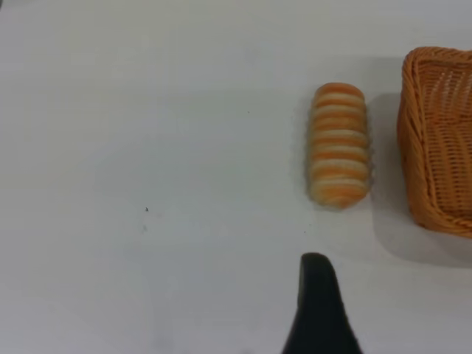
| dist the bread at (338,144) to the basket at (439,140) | 0.12 m. |
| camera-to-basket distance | 0.50 m. |
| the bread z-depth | 0.47 m. |
